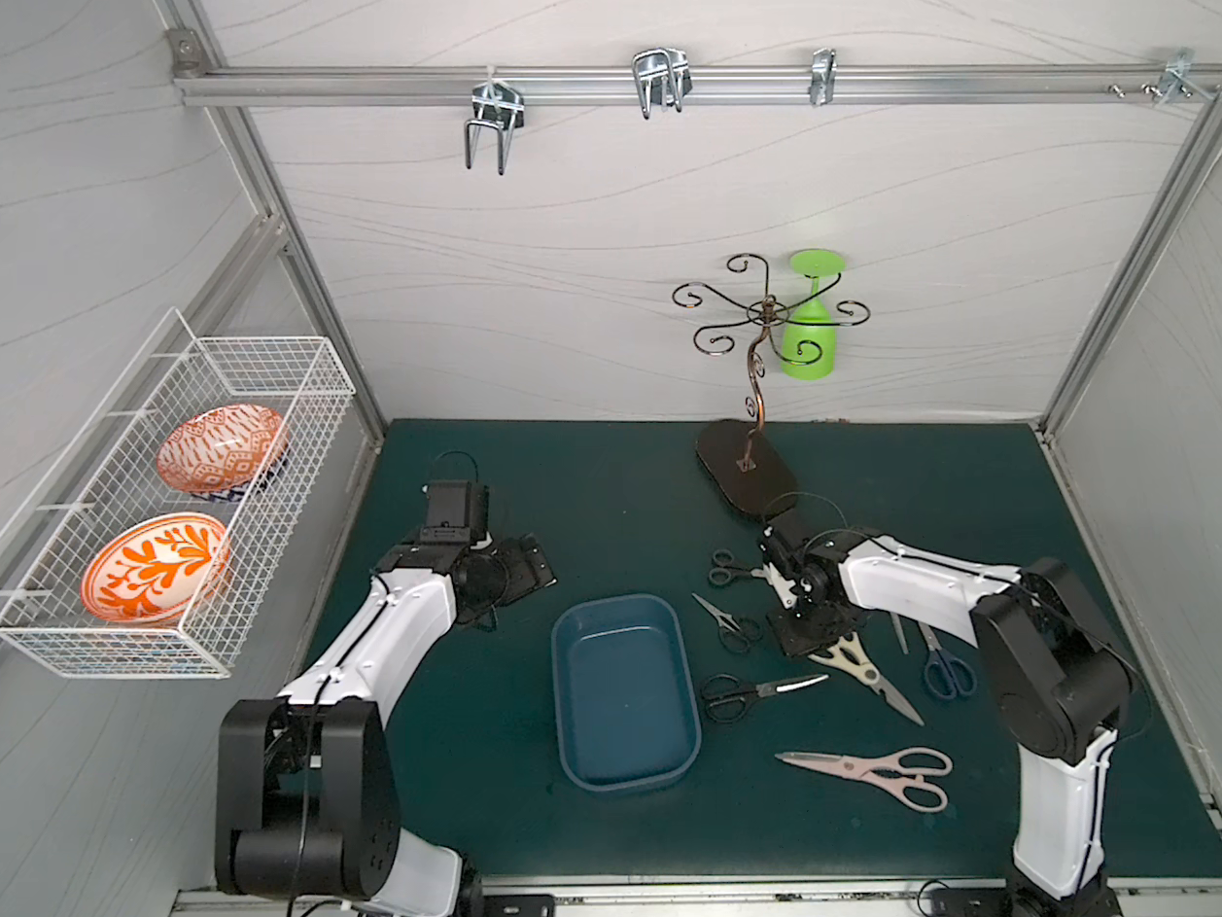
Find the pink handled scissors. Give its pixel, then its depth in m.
(921, 789), 0.846 m
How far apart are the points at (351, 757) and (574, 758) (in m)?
0.463
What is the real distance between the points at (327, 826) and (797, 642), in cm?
56.6
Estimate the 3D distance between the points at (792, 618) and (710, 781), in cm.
22.1
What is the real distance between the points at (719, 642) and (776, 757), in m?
0.169
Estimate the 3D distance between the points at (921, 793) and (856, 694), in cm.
13.6
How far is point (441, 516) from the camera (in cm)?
70.8
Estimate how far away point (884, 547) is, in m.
0.678
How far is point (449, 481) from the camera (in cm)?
71.7
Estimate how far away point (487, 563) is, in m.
0.766
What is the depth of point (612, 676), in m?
0.940
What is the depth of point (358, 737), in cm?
43.9
